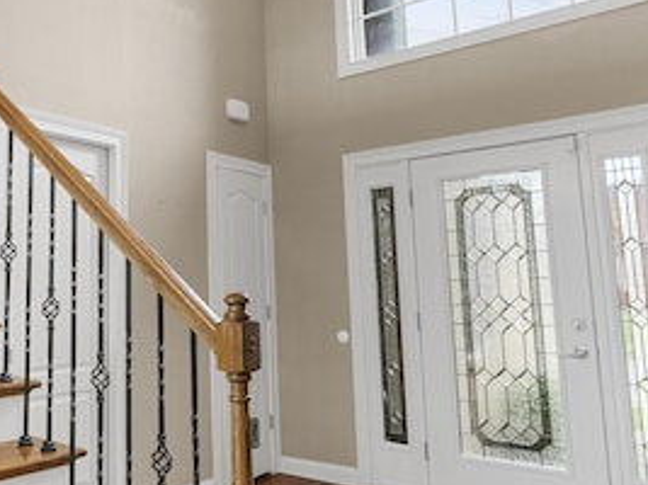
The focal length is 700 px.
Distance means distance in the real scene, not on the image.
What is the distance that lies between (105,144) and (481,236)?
223cm

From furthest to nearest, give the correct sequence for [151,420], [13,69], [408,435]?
[408,435]
[151,420]
[13,69]

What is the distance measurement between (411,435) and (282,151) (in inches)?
79.9

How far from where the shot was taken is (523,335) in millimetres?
4227

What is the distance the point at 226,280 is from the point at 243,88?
1.36 m

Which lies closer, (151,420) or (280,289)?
(151,420)

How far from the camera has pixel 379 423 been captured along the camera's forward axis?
15.1ft

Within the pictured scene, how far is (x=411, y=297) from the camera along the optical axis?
4.53 meters

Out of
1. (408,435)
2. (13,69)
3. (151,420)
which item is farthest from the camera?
(408,435)

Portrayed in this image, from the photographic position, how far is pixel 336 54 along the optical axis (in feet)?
15.9

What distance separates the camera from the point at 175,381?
4059mm

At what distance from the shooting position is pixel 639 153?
158 inches

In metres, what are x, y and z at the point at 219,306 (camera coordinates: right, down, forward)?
(-0.70, 0.42, 4.58)

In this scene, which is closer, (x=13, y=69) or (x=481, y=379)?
(x=13, y=69)

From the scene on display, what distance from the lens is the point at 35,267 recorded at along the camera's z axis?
3.26 metres

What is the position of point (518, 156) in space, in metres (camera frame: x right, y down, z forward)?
(1.03, -0.49, 4.26)

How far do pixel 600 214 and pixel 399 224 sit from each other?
1.08m

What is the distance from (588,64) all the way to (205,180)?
2.21m

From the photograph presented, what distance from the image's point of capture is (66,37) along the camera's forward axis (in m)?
3.52

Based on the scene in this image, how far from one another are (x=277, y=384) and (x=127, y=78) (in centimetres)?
230

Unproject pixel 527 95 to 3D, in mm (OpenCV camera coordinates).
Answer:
(1084, -831, 4253)

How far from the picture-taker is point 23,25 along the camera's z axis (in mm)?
3277

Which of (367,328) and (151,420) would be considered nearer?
(151,420)
